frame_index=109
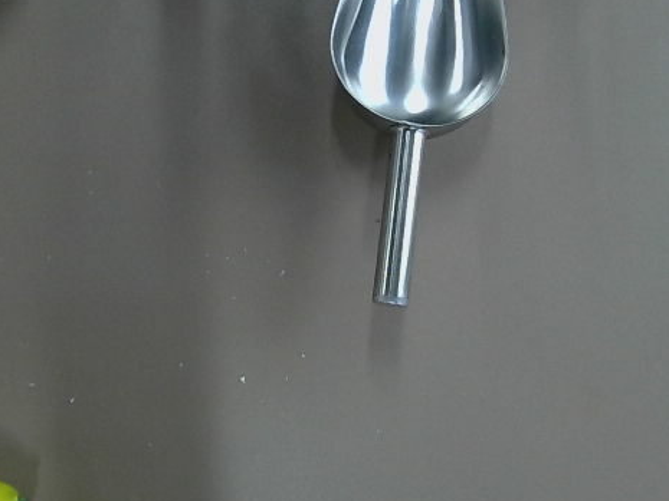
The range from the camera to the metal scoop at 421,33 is 380 mm.
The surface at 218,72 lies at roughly 391 mm from the camera.
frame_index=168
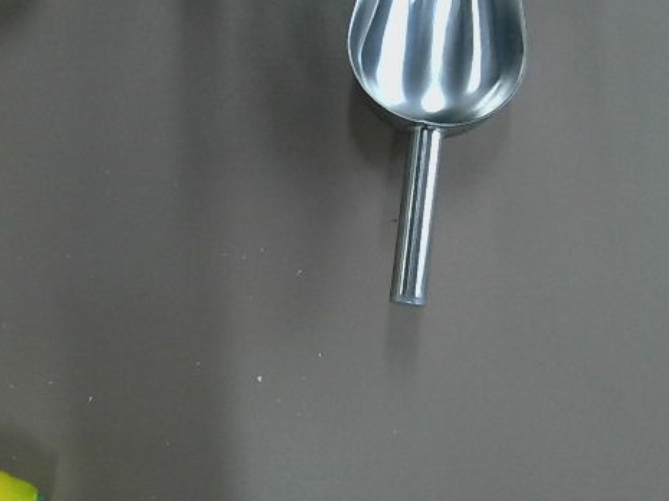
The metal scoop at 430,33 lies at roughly 378 mm from the camera.
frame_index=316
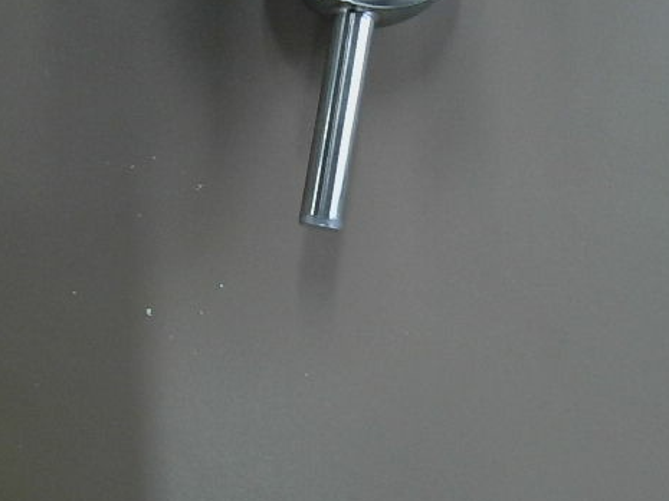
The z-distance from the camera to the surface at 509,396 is 344 mm.
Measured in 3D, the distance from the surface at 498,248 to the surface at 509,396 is 76 mm.
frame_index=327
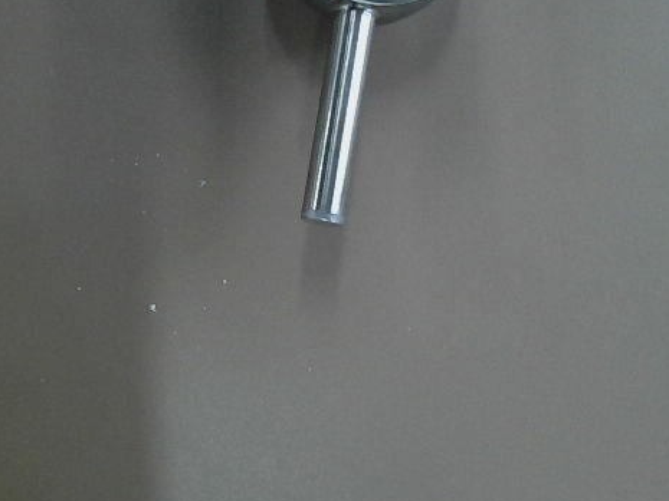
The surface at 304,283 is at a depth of 332 mm.
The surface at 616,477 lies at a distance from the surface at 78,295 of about 291 mm.
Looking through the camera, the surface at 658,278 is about 350 mm away.
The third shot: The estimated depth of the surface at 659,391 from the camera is 352 mm.
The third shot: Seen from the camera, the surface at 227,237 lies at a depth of 324 mm.
